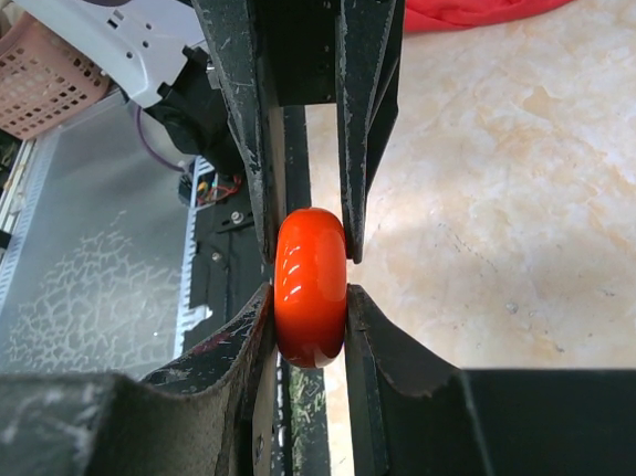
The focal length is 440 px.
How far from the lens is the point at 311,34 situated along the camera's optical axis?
157 millimetres

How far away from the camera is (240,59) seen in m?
0.13

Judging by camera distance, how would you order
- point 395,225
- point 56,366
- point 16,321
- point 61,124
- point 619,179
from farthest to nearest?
point 61,124 > point 16,321 > point 56,366 > point 395,225 > point 619,179

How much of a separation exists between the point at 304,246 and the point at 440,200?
309mm

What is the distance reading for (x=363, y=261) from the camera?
41.0cm

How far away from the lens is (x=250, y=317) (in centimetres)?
10.9

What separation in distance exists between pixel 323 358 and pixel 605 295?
278 mm

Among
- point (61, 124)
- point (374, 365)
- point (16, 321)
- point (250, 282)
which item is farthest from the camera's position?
point (61, 124)

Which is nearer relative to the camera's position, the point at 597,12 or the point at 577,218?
the point at 577,218

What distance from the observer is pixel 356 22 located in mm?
121

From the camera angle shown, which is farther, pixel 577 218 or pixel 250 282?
pixel 250 282

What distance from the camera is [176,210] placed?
0.56m

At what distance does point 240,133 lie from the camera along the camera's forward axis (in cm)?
13.2

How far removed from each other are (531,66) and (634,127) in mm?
117

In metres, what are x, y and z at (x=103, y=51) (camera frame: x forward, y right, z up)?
(0.381, -0.189, 0.165)

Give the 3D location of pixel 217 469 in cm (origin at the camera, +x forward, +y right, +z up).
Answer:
(6.1, -1.4, -3.3)

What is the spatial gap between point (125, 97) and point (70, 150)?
0.14 m

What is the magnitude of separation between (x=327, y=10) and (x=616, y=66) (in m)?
0.36

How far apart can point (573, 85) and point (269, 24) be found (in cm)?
35.3

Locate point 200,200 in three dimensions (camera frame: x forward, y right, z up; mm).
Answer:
(547, -147, 47)

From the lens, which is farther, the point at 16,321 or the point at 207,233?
the point at 16,321

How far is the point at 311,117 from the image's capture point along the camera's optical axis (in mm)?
533

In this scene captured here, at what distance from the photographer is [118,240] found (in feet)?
1.93
